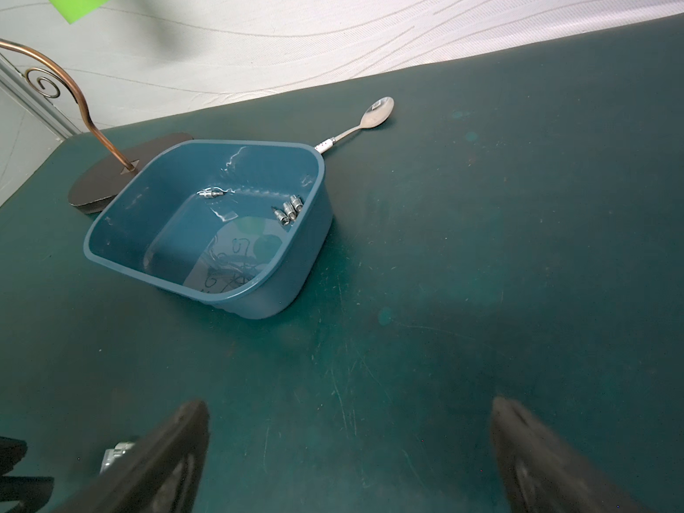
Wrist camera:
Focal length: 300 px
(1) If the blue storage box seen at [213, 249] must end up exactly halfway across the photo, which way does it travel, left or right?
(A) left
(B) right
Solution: (B)
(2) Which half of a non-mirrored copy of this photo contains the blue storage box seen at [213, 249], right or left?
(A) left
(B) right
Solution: (A)
